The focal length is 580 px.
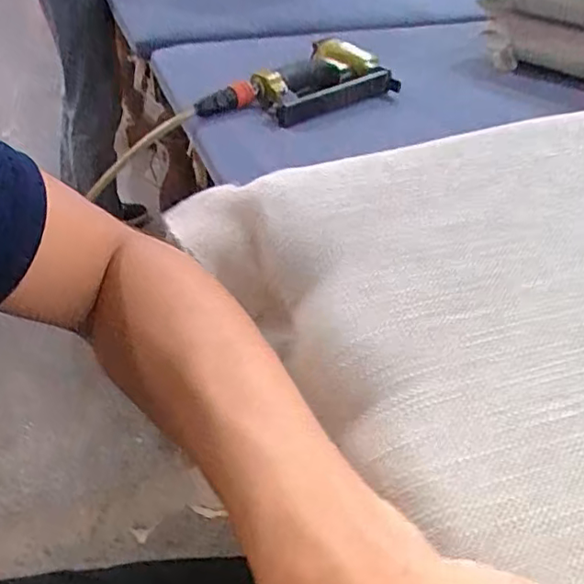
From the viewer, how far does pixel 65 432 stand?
126.8cm

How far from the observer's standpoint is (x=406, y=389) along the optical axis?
0.284 meters

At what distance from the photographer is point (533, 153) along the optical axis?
420mm

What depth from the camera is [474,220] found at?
0.368 meters

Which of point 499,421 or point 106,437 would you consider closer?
point 499,421

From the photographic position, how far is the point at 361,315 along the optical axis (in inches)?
12.61

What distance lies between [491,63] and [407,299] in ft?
2.288

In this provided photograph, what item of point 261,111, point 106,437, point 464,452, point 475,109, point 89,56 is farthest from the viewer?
point 89,56

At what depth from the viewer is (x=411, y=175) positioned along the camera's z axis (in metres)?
0.405

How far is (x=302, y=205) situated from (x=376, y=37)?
76.6 centimetres

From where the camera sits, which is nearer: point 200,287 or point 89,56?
point 200,287

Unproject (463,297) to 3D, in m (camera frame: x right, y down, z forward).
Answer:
(0.095, 0.003, 0.319)

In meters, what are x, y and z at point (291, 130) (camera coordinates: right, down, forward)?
(-0.001, -0.183, 0.655)

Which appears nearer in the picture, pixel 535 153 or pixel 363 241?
pixel 363 241

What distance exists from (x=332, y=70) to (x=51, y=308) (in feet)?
1.796

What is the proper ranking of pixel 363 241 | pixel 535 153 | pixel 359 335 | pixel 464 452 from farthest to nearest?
1. pixel 535 153
2. pixel 363 241
3. pixel 359 335
4. pixel 464 452

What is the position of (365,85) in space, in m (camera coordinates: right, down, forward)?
(0.089, -0.253, 0.708)

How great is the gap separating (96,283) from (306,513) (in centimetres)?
18.4

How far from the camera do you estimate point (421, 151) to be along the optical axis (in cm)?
43.3

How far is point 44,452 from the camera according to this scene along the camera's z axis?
122.8cm

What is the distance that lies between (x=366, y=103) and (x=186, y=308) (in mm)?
480

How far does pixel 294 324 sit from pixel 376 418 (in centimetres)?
9.9

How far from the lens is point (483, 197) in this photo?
388 mm
